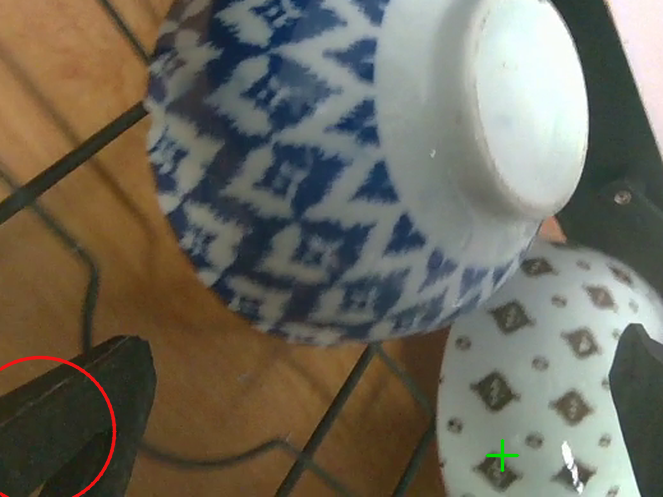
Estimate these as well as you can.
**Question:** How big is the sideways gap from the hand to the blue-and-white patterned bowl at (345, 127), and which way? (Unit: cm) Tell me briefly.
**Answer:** 0.7 cm to the left, approximately.

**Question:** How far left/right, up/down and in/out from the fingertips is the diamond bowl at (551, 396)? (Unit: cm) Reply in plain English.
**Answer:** Should be 4.8 cm to the right, 4.3 cm down and 3.1 cm forward.

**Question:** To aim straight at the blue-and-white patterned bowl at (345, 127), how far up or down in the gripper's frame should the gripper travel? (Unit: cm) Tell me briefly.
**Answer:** A correction of 4.3 cm up.

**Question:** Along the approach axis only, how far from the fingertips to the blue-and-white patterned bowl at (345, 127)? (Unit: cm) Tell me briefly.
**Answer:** 1.2 cm in the pointing direction.

